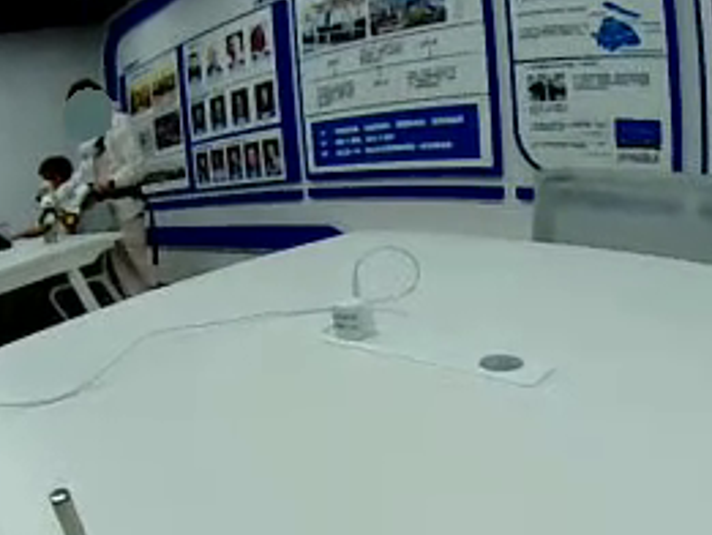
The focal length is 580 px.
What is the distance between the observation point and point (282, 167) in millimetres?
3291

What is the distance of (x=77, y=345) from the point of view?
708 millimetres

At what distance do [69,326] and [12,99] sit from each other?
4.181 metres

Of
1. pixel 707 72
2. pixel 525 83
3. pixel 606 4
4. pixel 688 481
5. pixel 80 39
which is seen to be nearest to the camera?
pixel 688 481

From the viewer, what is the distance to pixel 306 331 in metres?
0.643

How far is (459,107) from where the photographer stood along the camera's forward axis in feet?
7.972

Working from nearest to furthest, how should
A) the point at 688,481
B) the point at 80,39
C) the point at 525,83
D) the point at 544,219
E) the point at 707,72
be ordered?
the point at 688,481
the point at 544,219
the point at 707,72
the point at 525,83
the point at 80,39

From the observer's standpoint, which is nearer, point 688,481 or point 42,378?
point 688,481

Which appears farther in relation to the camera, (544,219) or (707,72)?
(707,72)

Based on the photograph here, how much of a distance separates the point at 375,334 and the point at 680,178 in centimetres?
75.8

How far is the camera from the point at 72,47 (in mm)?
4267

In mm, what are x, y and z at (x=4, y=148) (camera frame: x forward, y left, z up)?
(3921, 2781, 1089)

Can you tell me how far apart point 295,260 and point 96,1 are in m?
4.587

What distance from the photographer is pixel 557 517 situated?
0.906ft

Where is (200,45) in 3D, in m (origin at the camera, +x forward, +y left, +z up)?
(3.562, 1.036, 1.521)

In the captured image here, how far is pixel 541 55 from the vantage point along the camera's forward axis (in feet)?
6.941

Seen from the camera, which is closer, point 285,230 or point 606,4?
point 606,4

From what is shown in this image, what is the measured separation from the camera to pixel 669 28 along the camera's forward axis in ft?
5.721

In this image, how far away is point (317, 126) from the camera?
3.021 m

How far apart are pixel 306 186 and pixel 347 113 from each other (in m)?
0.524

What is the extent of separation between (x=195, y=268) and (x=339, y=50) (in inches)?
84.35

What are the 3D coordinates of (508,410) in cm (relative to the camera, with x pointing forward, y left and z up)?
(40.7, -11.4, -10.5)

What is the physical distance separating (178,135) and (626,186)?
3519 millimetres
